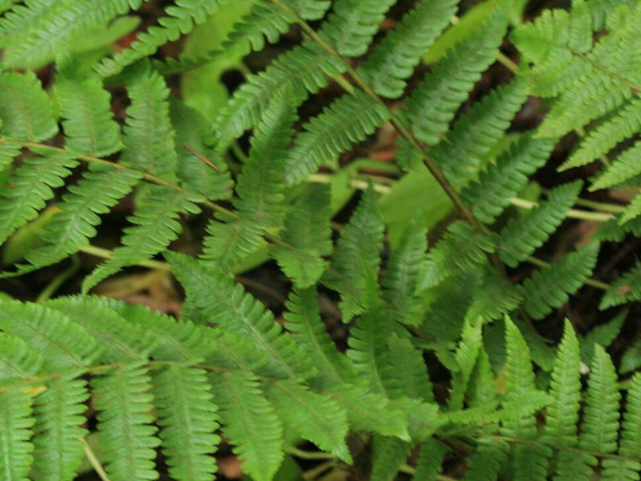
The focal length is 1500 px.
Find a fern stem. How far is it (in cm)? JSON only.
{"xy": [513, 201], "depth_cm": 62.2}
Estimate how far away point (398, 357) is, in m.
0.479
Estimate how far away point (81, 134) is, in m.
0.499
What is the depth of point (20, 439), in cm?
44.2
